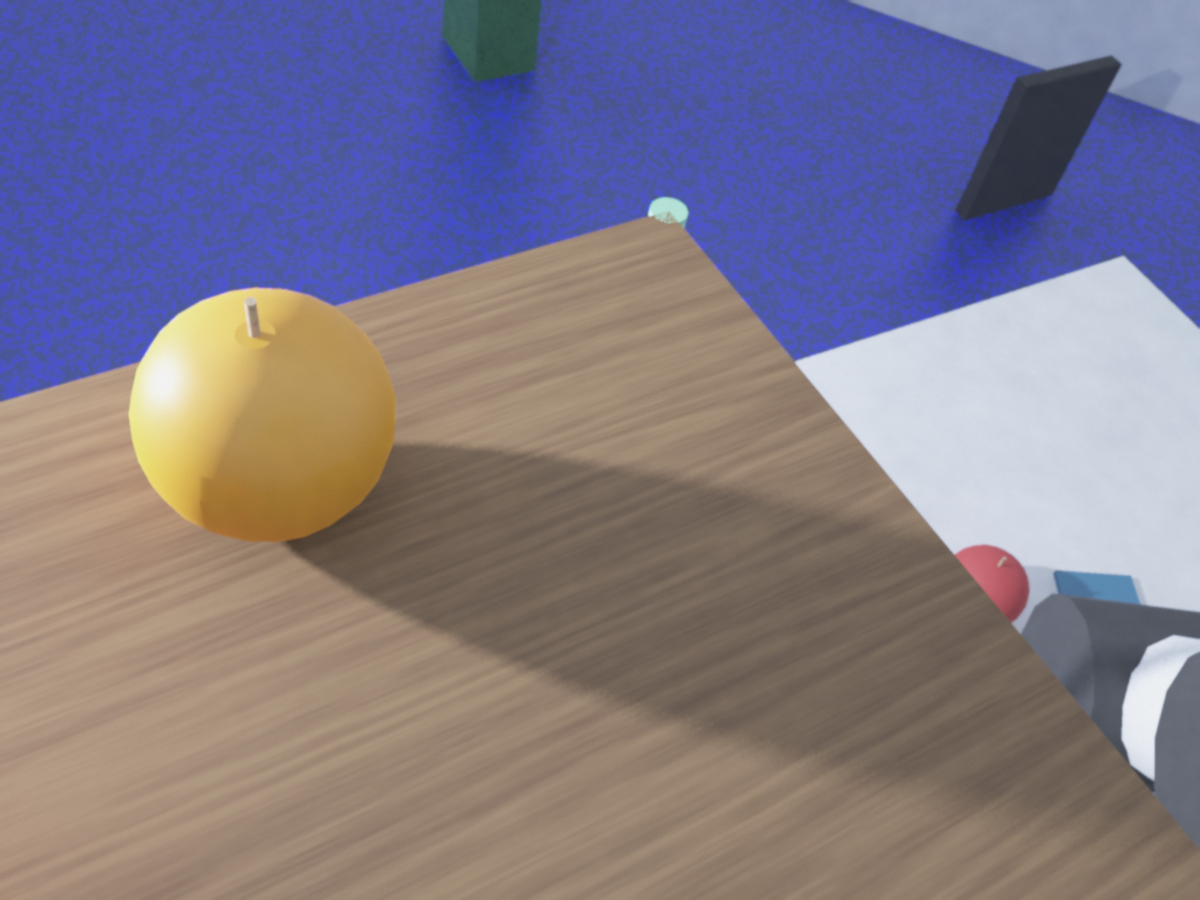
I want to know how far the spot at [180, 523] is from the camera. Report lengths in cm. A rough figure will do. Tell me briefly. Its depth is about 30 centimetres.
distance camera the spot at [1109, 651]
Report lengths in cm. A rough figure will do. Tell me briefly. Roughly 64 centimetres.
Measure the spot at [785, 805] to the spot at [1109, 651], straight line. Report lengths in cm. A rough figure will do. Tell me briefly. Approximately 43 centimetres.
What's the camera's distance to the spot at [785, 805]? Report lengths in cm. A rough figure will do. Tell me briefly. Its depth is about 27 centimetres.
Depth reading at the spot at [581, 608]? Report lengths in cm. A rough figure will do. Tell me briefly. 30 centimetres.
